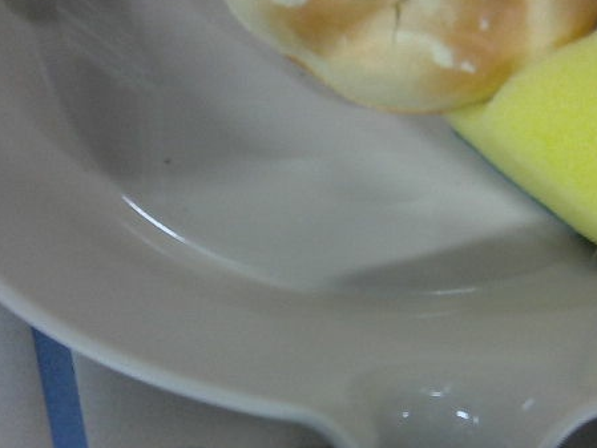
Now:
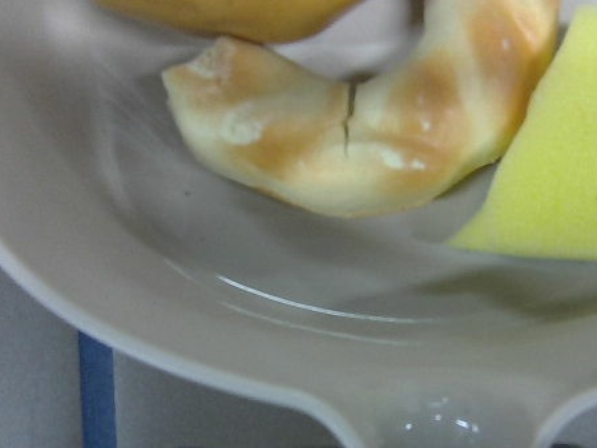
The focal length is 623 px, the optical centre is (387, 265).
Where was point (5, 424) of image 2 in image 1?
out of view
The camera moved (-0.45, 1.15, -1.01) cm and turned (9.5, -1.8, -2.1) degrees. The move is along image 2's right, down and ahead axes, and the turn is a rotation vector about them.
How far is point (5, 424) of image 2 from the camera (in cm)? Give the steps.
Match in image 1: out of view, so can't triangulate
Estimated depth ≈ 18.0 cm
